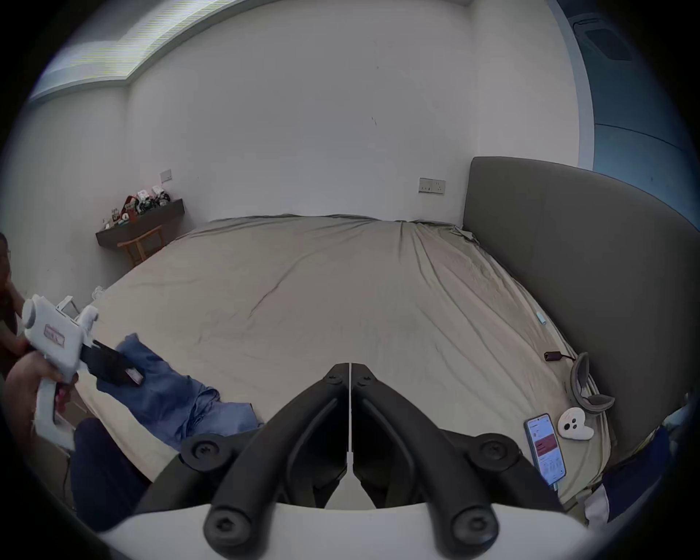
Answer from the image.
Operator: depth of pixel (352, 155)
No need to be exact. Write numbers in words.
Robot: one hundred fifteen centimetres
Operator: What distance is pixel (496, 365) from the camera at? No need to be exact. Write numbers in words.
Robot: thirty-eight centimetres
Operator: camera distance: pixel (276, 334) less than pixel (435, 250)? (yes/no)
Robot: yes
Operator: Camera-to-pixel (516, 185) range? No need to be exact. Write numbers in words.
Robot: sixty-four centimetres
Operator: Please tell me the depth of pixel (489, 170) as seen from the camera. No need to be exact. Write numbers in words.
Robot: eighty-five centimetres
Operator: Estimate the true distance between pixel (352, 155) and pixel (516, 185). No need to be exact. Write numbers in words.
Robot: ninety-four centimetres
